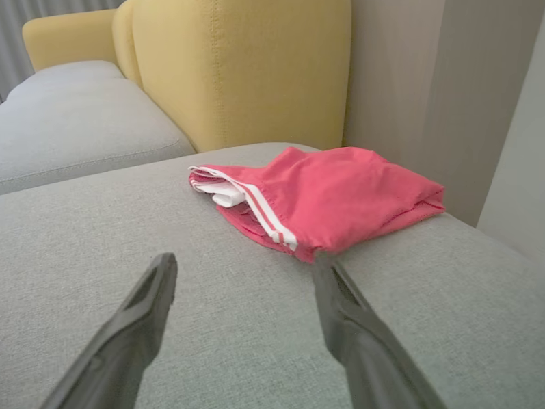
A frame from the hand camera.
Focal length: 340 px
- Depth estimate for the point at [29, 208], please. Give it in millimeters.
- 354 mm or so.
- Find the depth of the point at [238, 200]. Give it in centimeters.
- 31 cm.
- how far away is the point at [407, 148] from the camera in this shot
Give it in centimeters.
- It's roughly 68 cm from the lens.
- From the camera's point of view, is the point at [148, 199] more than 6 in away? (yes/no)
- Yes.
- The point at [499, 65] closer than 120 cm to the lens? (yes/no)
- Yes.
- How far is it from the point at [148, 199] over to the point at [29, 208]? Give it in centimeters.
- That's roughly 14 cm.
